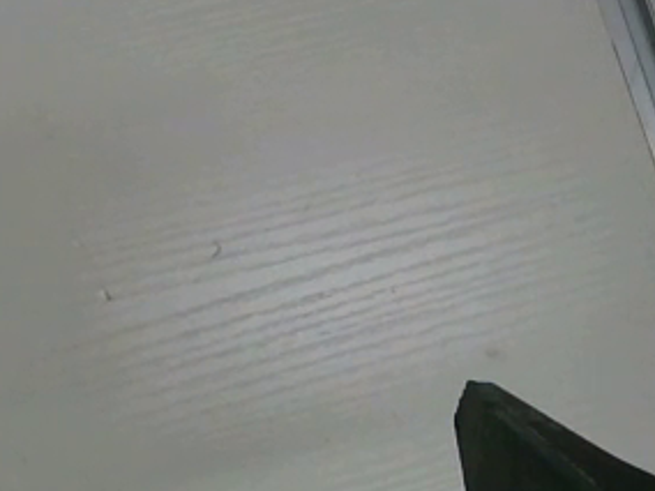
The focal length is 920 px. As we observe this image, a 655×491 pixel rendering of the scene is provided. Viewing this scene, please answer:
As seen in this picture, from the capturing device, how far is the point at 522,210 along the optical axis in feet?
0.964

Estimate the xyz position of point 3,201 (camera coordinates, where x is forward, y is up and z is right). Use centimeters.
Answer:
(29.5, 1.5, -10.7)

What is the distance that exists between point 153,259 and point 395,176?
82 mm

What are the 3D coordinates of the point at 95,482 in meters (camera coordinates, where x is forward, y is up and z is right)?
(0.274, -0.073, -0.072)

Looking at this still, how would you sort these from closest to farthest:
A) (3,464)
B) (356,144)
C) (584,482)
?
(584,482) → (3,464) → (356,144)

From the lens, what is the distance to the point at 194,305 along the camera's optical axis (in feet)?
0.940

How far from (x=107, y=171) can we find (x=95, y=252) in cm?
2.7

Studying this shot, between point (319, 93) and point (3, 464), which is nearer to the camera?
point (3, 464)

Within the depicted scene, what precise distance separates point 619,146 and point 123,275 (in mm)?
163

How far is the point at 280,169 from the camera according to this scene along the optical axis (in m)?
0.297

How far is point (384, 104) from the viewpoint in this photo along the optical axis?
0.302 m

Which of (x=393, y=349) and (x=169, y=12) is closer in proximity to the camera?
(x=393, y=349)

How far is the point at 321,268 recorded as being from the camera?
289 millimetres

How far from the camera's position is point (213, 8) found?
310 mm

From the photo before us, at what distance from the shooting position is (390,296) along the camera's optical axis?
11.31 inches

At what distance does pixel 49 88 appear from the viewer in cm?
30.4

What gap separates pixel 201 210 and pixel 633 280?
13.6 cm

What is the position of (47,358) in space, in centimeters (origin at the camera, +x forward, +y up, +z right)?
(28.3, -3.6, -8.9)

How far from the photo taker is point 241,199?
0.295m

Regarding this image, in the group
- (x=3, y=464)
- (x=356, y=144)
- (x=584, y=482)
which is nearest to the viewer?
(x=584, y=482)

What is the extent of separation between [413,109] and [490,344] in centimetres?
8.0

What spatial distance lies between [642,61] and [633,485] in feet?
0.833

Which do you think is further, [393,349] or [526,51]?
[526,51]
